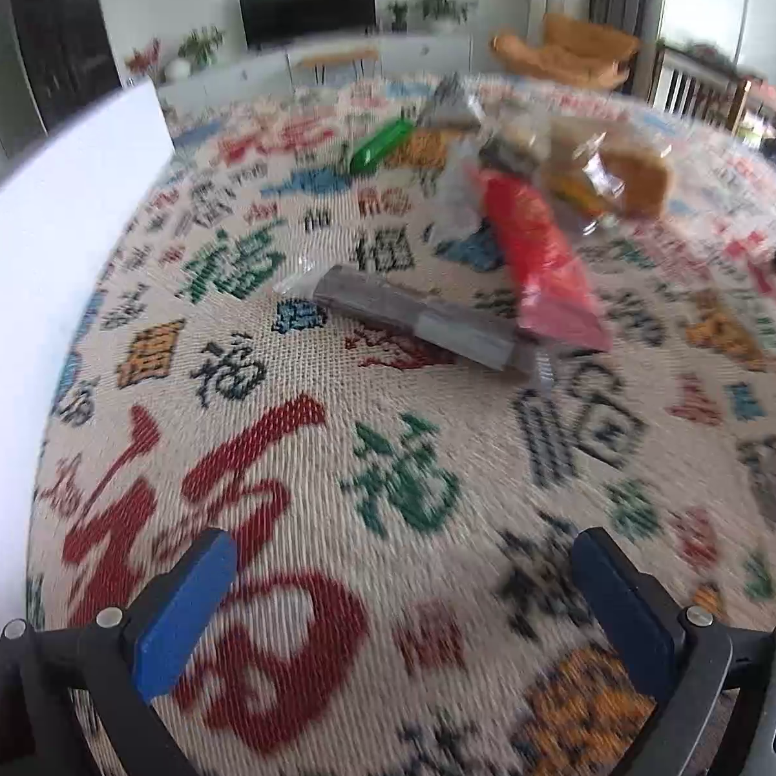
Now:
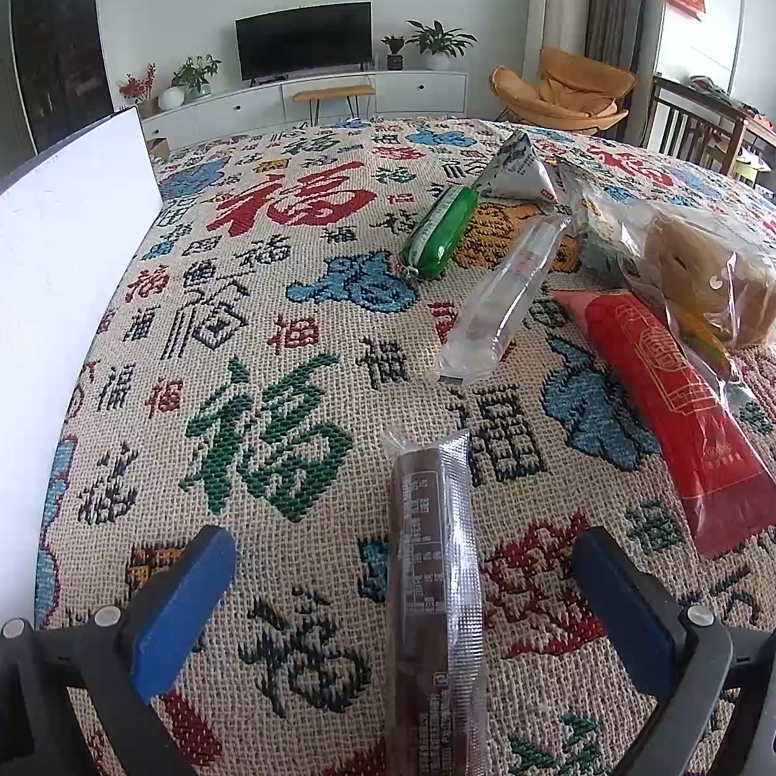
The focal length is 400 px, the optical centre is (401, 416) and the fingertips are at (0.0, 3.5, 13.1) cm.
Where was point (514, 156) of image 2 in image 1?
[450, 93]
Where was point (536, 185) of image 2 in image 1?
[466, 113]
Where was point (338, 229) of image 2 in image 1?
[304, 155]
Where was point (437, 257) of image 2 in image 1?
[365, 160]
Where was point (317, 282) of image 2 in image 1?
[283, 183]
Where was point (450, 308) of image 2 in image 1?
[373, 191]
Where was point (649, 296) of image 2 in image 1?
[541, 176]
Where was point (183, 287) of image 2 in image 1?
[190, 198]
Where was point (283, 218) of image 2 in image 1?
[267, 151]
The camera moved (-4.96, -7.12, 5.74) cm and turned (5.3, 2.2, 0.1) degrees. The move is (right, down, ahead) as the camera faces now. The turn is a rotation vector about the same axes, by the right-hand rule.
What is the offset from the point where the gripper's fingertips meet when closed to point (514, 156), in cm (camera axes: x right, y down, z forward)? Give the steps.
Same point in image 1: (450, 93)
Lens distortion: too large to triangulate
Depth by eye: about 22.5 cm
Right of the camera: about 7.8 cm
Down from the camera: about -18.0 cm
From the fingertips = (right, down, depth) - fingertips = (7.8, -18.0, 22.5) - (0.0, 3.5, 13.1) = (7.8, -21.5, 9.4) cm
Between the fingers? no
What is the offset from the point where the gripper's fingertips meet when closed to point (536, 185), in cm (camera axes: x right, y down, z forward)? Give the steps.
Same point in image 1: (466, 113)
Lens distortion: too large to triangulate
Depth by eye: about 23.3 cm
Right of the camera: about 9.4 cm
Down from the camera: about -16.2 cm
From the fingertips = (right, down, depth) - fingertips = (9.4, -16.2, 23.3) - (0.0, 3.5, 13.1) = (9.4, -19.7, 10.2) cm
Between the fingers? no
